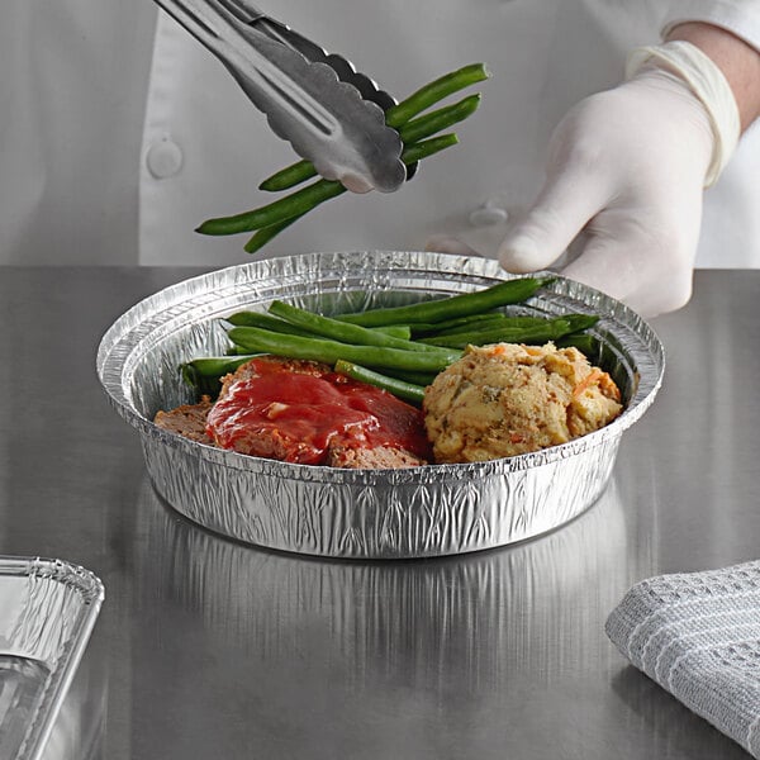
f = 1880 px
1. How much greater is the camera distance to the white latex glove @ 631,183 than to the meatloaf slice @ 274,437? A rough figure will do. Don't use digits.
Nineteen centimetres.
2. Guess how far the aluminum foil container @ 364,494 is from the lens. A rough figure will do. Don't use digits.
Sixty-seven centimetres.
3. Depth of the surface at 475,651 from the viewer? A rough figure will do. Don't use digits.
Sixty-six centimetres.
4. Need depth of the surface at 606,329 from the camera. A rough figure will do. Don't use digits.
Seventy-nine centimetres.
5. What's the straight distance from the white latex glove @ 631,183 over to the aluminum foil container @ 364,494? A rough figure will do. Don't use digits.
Twenty-eight centimetres.
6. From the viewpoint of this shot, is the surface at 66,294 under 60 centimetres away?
No.
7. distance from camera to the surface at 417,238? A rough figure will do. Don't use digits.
One hundred centimetres.
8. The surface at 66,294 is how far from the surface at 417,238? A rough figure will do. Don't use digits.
Twenty centimetres.
